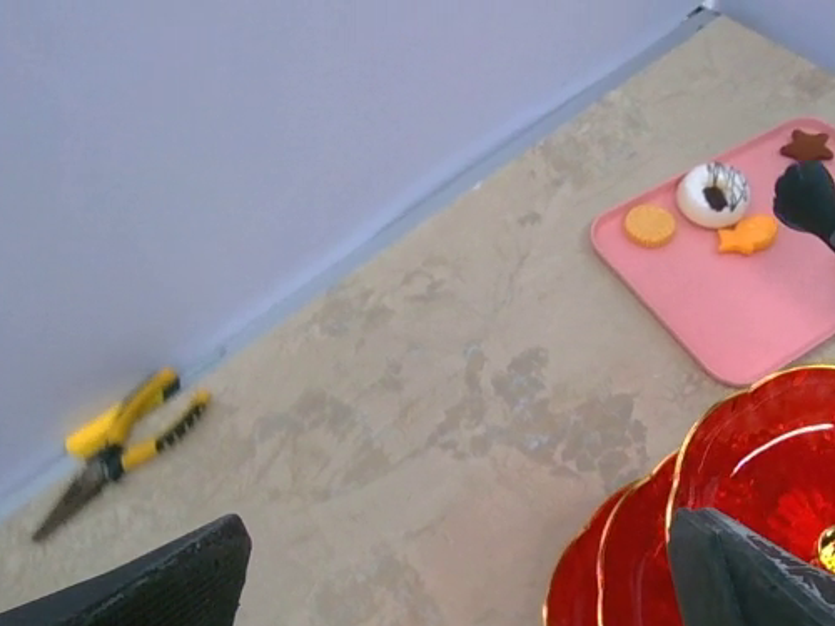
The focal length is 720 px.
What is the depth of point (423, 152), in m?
0.688
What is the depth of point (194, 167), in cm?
52.0
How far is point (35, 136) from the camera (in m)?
0.431
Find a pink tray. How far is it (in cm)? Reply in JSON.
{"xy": [750, 309], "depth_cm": 63.8}
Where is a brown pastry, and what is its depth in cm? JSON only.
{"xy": [814, 146], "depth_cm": 73.1}
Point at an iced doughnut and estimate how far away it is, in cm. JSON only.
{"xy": [712, 196], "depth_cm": 67.1}
